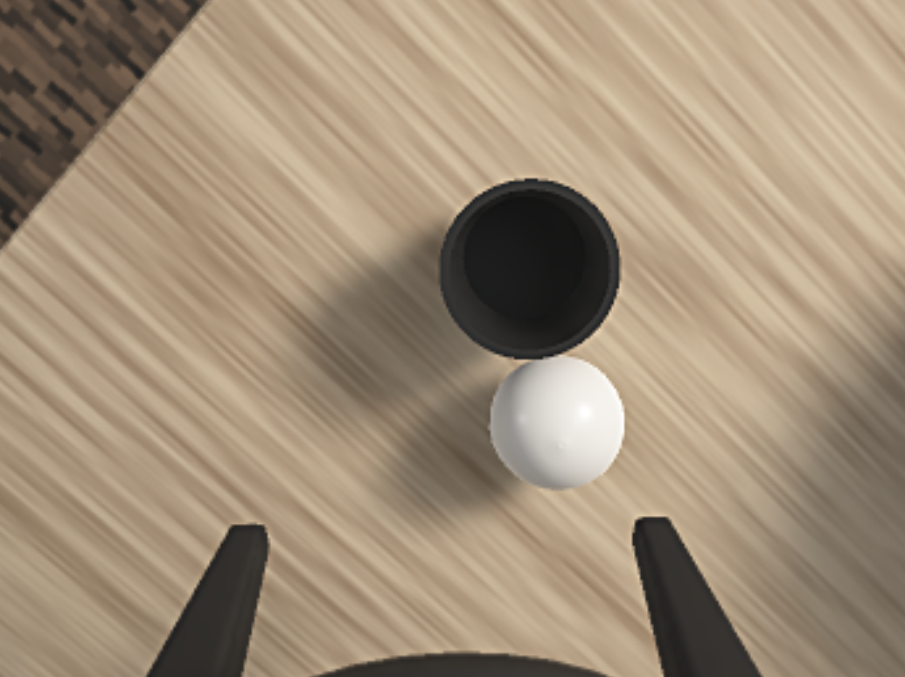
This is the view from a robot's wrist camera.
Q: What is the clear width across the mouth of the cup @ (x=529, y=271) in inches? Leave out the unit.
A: 1.6
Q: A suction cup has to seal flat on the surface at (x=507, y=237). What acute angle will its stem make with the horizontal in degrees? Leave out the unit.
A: 90
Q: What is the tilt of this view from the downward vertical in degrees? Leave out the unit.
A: 12
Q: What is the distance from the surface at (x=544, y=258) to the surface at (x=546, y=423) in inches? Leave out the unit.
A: 2.1
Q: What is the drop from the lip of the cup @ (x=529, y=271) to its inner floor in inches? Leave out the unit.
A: 1.3
